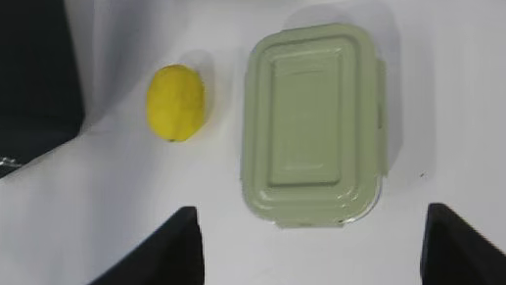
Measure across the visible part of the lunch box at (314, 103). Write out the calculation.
Physical size: about 14.6 cm
Opposite edges: (314, 25), (314, 227)
Size in pixels = 227 - 25 = 202 px
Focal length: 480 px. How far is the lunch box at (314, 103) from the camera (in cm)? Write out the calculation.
Depth = focal length * physical size / size in pixels = 480 * 14.6 / 202 = 34.7 cm
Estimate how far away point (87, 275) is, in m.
0.436
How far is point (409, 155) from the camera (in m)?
0.373
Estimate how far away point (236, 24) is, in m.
0.442
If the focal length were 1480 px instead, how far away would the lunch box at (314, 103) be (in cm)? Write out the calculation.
Depth = focal length * physical size / size in pixels = 1480 * 14.6 / 202 = 107.0 cm
